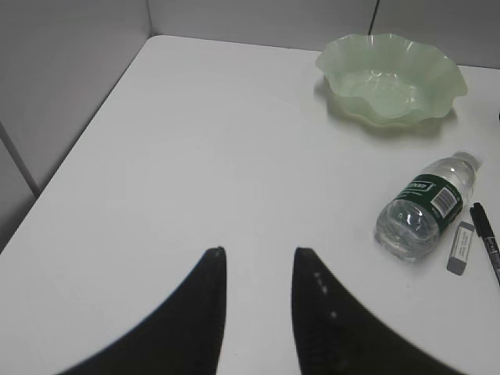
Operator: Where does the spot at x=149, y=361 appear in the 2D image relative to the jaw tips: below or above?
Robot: The spot at x=149, y=361 appears below the jaw tips in the 2D image.
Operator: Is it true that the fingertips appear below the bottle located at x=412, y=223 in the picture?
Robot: Yes.
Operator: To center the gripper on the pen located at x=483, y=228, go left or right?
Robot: Relative to my fingers, the pen located at x=483, y=228 is on my right.
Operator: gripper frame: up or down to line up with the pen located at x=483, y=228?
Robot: In the gripper's own frame, the vertical direction toward the pen located at x=483, y=228 is down.
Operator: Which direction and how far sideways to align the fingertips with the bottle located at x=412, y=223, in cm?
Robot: Lining my fingers up with the bottle located at x=412, y=223 takes a sideways move of 15.7 cm to the right.
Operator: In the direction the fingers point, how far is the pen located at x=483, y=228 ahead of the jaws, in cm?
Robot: Counting only the direction the gripper points, the pen located at x=483, y=228 is ahead of the jaw tips by 28.5 cm.
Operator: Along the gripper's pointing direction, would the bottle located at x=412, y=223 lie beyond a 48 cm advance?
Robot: No
